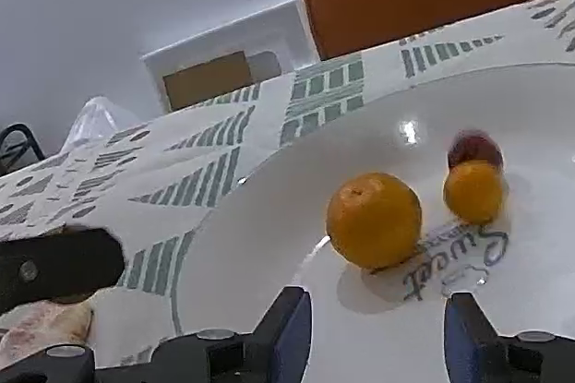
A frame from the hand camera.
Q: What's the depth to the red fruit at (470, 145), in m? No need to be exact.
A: 0.29 meters.
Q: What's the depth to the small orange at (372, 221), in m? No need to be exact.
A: 0.26 meters.
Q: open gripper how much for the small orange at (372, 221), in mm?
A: 38 millimeters.
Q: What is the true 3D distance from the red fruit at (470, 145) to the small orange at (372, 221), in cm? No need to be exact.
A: 6 centimeters.
